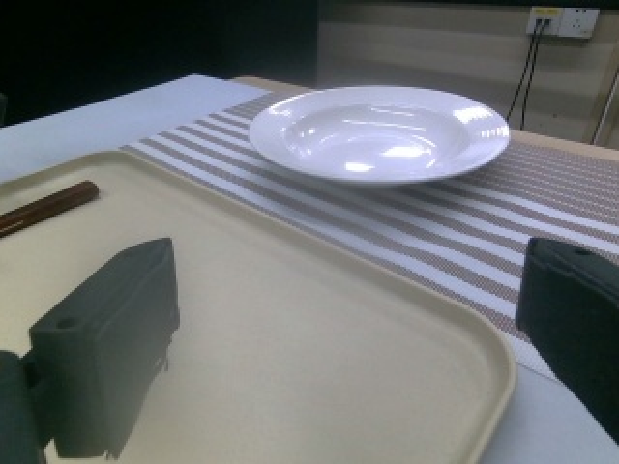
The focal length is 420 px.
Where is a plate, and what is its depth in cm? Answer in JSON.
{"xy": [374, 136], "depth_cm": 39.3}
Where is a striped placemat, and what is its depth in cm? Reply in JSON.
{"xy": [447, 229], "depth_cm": 27.9}
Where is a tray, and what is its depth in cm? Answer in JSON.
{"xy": [335, 368], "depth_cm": 18.8}
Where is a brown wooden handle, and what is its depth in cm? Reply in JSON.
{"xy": [39, 209], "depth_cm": 30.2}
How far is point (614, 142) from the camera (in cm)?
128.1
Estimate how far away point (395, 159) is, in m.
0.352
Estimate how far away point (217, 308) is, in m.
0.223
